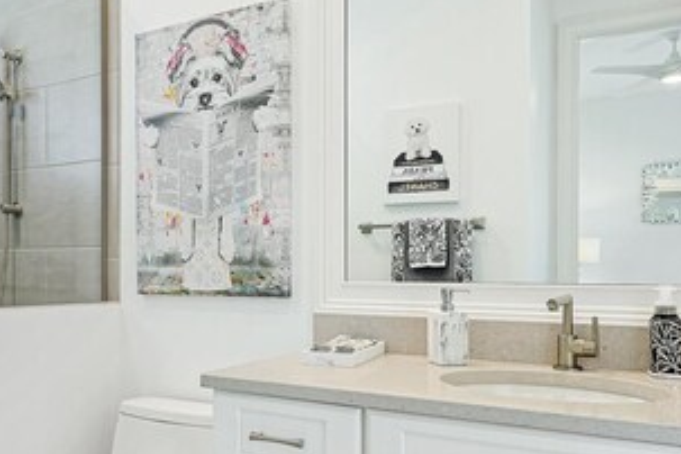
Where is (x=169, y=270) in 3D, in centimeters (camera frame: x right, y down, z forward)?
(-55, 14, 205)

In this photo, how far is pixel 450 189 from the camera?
175cm

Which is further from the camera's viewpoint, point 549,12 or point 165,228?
point 165,228

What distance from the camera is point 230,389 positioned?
1319 millimetres

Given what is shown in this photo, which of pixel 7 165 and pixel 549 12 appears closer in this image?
pixel 549 12

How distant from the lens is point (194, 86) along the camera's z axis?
2053mm

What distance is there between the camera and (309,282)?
186cm

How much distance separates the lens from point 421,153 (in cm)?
178

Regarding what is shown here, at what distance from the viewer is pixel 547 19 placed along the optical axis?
1.69 meters

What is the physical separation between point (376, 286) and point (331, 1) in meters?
0.81

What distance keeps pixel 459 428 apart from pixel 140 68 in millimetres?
1606

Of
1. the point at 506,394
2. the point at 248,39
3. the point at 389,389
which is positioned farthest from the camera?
the point at 248,39

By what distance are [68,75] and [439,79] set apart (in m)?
1.30

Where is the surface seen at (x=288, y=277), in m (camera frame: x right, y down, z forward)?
(-0.16, 0.15, 1.88)

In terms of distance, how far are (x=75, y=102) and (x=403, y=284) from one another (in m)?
1.32

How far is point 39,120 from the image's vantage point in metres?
2.24

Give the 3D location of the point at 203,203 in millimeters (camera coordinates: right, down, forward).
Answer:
(-431, -70, 2011)

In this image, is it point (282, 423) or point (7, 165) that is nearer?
point (282, 423)

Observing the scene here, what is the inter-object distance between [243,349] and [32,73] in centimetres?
124

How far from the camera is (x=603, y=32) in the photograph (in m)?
1.65

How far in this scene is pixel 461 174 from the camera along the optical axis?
1739mm

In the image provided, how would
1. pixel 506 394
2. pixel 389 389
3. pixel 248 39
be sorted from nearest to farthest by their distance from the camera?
pixel 389 389, pixel 506 394, pixel 248 39

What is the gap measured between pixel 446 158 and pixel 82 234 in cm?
126
